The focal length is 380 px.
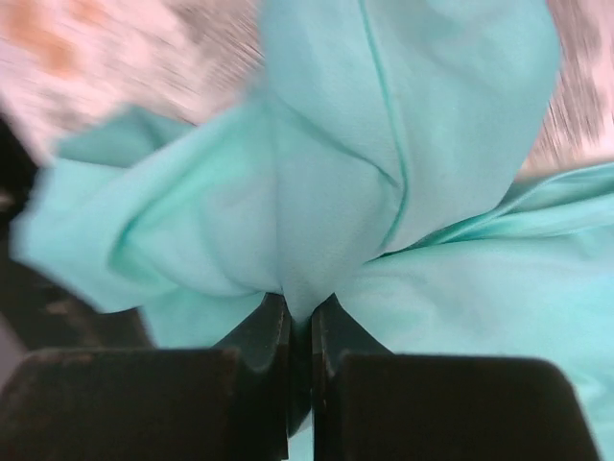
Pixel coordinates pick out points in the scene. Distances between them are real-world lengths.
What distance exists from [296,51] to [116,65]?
0.154 metres

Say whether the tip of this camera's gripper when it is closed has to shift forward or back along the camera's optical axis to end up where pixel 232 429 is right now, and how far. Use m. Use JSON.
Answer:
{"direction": "back", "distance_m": 0.110}

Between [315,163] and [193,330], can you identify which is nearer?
[315,163]

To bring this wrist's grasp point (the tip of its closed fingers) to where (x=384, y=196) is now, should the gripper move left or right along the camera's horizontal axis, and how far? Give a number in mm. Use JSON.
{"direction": "right", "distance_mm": 35}

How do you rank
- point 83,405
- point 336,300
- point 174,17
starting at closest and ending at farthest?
point 83,405 < point 336,300 < point 174,17

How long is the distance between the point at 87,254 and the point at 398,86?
168 mm

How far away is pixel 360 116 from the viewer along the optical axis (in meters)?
0.161

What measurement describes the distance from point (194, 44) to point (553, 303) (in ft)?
0.848

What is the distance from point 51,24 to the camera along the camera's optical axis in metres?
0.256

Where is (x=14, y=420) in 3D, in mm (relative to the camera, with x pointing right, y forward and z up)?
(-24, 31, -15)

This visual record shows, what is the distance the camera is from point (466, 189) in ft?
0.579

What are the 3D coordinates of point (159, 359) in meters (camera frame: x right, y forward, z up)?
(-0.013, 0.034, -0.011)

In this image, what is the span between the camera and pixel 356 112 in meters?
0.161

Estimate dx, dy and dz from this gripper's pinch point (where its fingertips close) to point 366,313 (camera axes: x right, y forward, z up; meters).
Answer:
(0.030, 0.035, -0.019)

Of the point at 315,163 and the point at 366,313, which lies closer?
the point at 315,163

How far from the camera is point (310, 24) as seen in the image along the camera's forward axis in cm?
16.5

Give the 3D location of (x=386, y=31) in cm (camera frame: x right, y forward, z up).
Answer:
(3.5, 16.8, 9.1)

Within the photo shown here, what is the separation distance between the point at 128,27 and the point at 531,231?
0.275 metres

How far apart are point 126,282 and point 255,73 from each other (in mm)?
144

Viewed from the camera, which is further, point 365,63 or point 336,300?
point 365,63

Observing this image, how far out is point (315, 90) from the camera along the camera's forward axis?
0.530ft

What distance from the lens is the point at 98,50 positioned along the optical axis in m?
0.252

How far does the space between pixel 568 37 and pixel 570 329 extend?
6.05 inches

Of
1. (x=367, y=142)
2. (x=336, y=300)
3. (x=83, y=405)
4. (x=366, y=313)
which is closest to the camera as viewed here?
(x=83, y=405)

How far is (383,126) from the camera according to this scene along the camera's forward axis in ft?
0.533

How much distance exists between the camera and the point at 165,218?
183 mm

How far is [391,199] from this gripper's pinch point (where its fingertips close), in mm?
55
